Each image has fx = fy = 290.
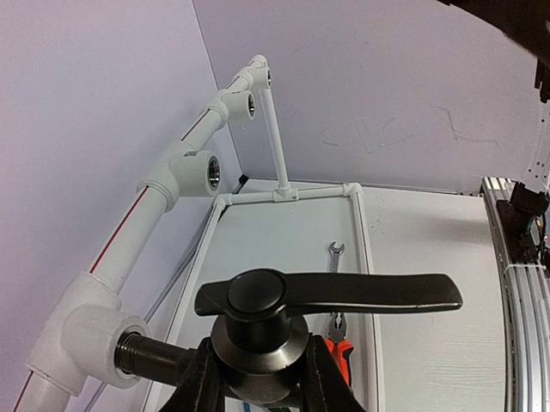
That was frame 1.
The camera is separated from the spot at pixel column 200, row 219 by 78.0 centimeters.
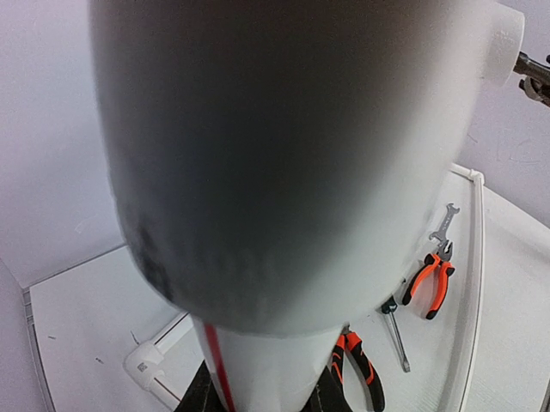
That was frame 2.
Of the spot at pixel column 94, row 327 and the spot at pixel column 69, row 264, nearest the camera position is the spot at pixel column 94, row 327.
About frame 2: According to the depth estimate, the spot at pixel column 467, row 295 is 40.3 centimeters from the camera.
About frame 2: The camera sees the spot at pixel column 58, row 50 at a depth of 28.4 centimeters.
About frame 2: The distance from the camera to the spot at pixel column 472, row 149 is 70.6 centimeters.
